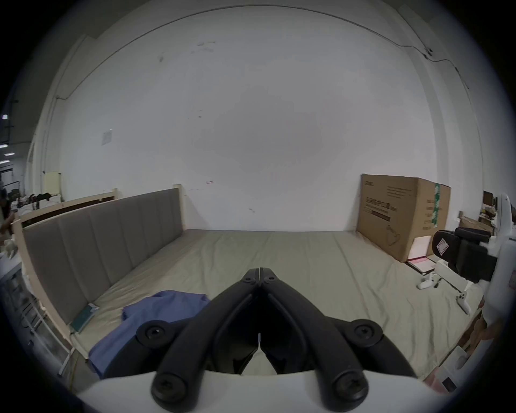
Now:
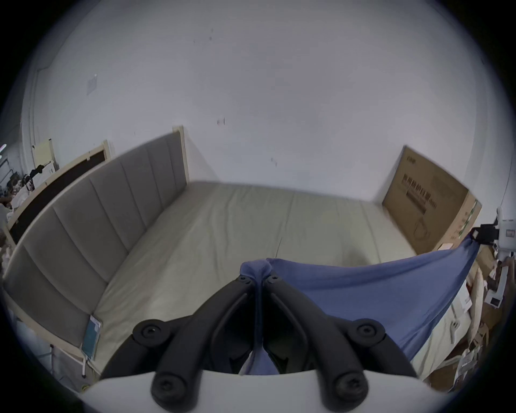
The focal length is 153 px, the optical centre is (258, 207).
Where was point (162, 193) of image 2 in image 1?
[164, 232]
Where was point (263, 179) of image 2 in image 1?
[245, 225]
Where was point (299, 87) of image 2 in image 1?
[264, 149]
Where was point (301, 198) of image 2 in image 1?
[277, 236]
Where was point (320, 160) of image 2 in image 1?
[289, 203]
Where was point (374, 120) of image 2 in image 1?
[328, 160]
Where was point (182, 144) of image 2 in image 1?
[180, 199]
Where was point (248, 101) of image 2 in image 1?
[229, 164]
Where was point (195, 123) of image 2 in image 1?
[191, 181]
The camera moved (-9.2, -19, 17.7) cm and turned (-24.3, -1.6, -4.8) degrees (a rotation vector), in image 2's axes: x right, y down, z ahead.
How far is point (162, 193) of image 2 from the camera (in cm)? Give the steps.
Same point in image 1: (164, 232)
Lens distortion: too large to triangulate
Depth ≈ 69.2 cm
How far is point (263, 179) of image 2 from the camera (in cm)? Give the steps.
Same point in image 1: (245, 225)
Lens distortion: small
Corrected for the turn = (245, 225) rotated by (24.3, 1.6, 4.8) degrees = (250, 158)
Disparity in y = 158 − 179 = -21 px
Pixels from centre = 158 − 207 = -49 px
Depth = (focal length × move down − pixels from centre × move ahead) / disparity = (153 × (-19) − (-49) × 17.7) / (-21) = (-2907 − (-867.3)) / (-21) = -2039.7 / (-21) = 97.1 cm
